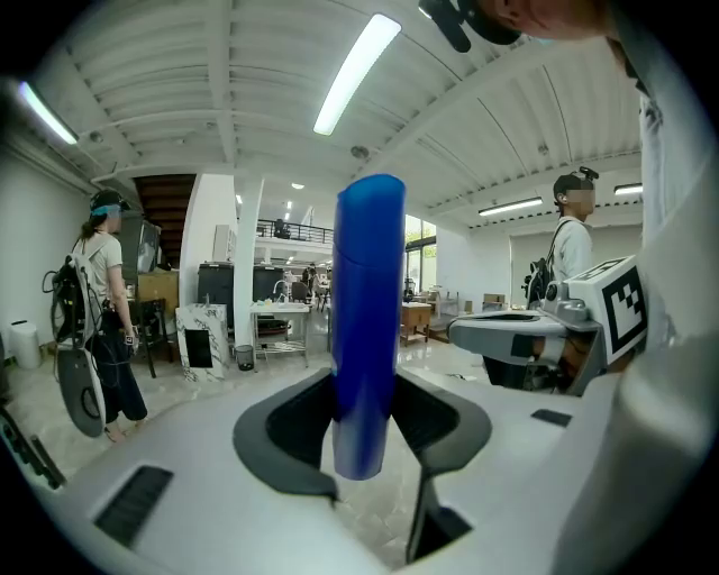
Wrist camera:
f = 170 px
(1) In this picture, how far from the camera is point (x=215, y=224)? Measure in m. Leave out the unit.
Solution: 2.56
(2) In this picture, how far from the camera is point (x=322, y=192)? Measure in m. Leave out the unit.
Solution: 2.41
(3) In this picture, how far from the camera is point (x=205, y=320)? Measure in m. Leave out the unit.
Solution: 1.34
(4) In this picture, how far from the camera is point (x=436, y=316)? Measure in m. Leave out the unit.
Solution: 4.43
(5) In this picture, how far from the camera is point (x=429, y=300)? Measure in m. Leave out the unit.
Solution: 4.76
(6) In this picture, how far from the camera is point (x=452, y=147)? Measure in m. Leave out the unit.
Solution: 1.64
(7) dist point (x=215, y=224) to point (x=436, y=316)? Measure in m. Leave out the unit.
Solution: 5.60
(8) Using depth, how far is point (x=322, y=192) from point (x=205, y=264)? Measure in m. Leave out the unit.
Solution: 2.03
